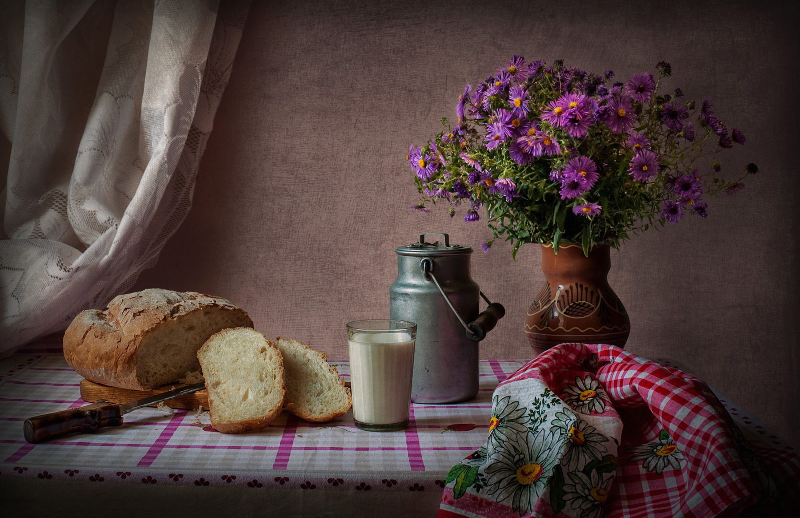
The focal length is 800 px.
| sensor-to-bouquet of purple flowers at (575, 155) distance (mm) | 822 |
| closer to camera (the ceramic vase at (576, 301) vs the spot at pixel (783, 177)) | ceramic vase at (576, 301) |
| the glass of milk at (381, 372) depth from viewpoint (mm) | 810 |
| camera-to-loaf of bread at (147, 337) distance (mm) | 880 |
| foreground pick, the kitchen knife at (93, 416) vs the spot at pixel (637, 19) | kitchen knife at (93, 416) |
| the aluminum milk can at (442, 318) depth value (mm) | 882 |
